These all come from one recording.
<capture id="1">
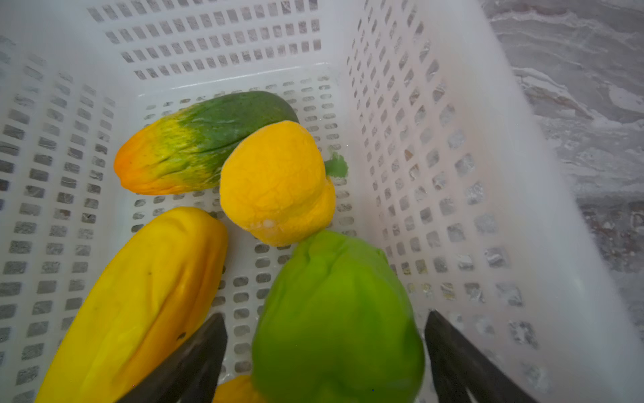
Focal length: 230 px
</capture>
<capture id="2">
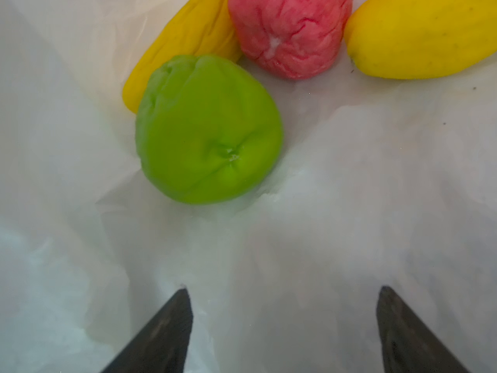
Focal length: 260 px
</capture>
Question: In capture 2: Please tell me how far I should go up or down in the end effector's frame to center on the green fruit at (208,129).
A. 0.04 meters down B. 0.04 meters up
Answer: B

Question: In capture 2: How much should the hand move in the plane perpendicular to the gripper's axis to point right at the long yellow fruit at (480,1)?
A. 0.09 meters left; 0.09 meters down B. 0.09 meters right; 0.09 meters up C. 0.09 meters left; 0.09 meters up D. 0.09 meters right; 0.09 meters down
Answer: B

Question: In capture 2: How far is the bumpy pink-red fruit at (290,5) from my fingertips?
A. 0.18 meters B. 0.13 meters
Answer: B

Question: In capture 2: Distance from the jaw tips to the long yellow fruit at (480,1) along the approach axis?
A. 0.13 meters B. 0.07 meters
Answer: B

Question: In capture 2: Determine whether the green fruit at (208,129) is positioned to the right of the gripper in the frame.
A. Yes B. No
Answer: B

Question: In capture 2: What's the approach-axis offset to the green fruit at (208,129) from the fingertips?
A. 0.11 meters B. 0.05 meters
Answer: B

